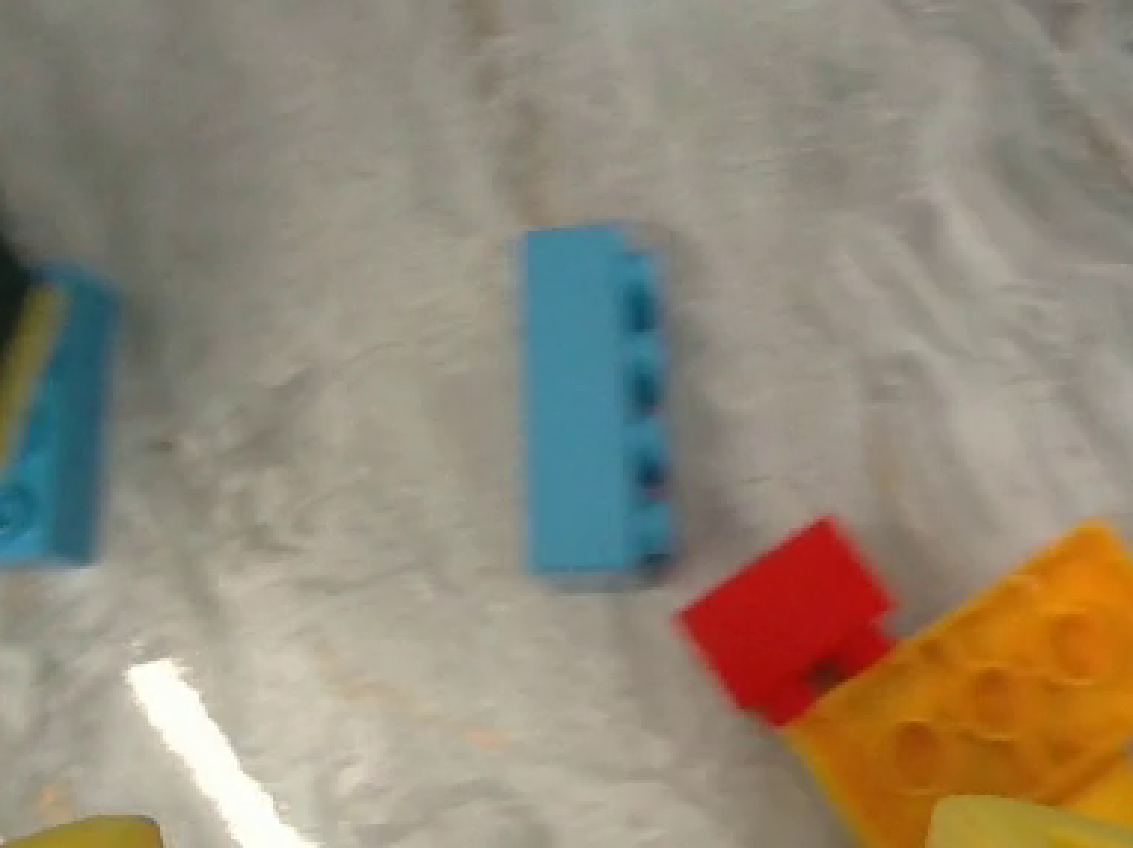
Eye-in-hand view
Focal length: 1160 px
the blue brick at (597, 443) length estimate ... 6.5 centimeters
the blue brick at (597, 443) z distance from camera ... 20.2 centimeters
